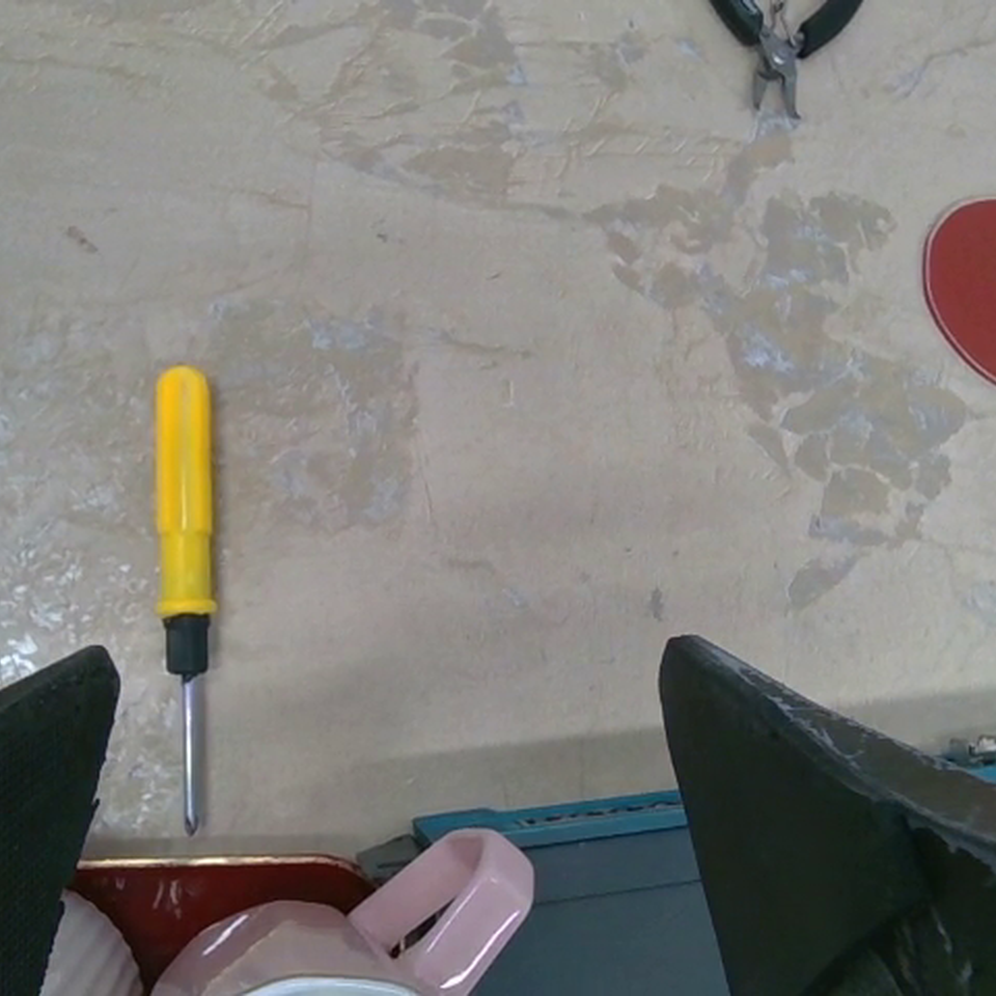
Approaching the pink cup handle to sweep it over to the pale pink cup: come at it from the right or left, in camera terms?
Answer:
right
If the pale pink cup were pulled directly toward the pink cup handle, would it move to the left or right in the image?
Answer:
right
